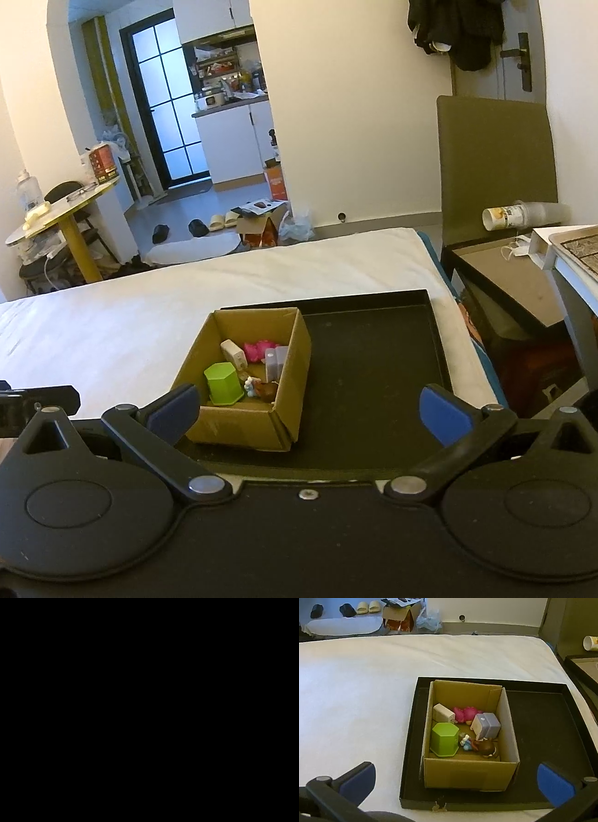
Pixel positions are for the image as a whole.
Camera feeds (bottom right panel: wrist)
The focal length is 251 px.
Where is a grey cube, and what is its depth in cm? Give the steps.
Location: (487, 726)
Endpoints: (484, 713), (487, 739)
Size in the image = √((487 − 484)² + (739 − 713)²) = 26 px
True size ≈ 5.1 cm
Depth = focal length × true size / size in the image = 251 × 5.1 / 26 = 49.2 cm
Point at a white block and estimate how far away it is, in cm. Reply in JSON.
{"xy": [442, 712], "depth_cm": 49.4}
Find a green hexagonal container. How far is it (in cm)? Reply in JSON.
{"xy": [443, 738], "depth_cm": 43.2}
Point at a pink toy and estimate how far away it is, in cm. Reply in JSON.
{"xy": [467, 713], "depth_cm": 50.6}
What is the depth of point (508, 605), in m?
1.660
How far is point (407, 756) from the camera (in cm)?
46.3
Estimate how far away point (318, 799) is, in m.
0.072
